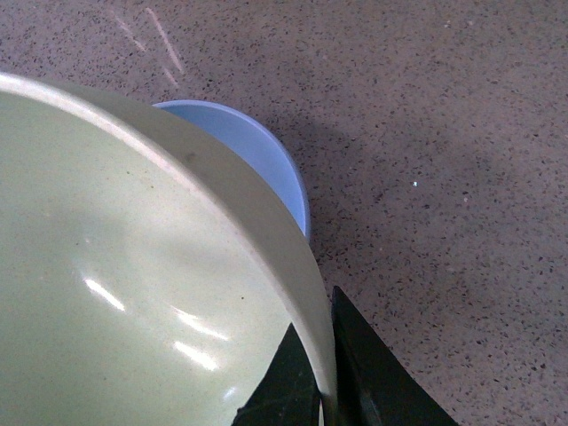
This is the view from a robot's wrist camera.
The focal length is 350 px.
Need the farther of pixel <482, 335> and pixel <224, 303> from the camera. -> Pixel <482, 335>.
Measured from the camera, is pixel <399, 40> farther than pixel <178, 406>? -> Yep.
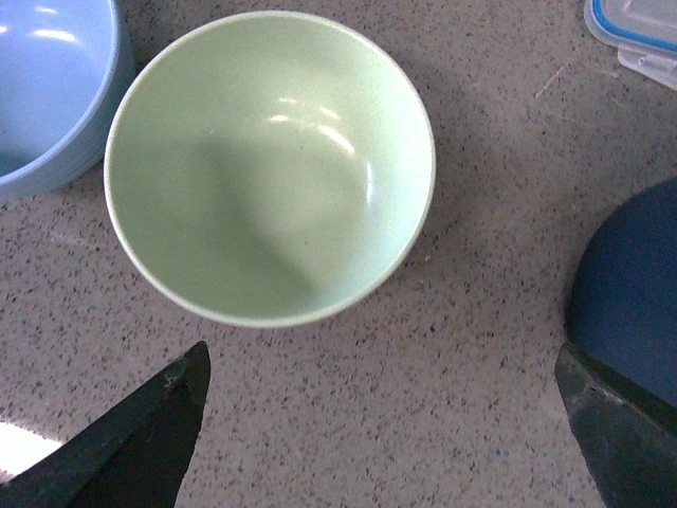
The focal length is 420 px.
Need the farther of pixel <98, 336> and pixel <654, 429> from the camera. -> Pixel <98, 336>.
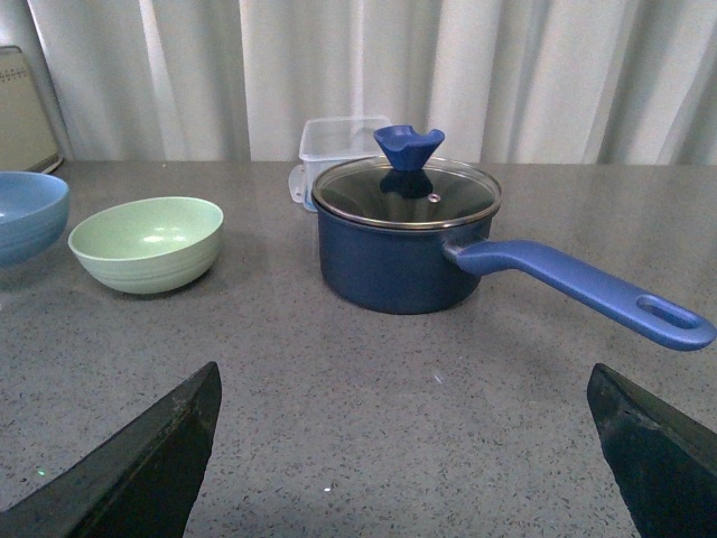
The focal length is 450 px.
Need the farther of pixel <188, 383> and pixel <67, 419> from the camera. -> Pixel <67, 419>.
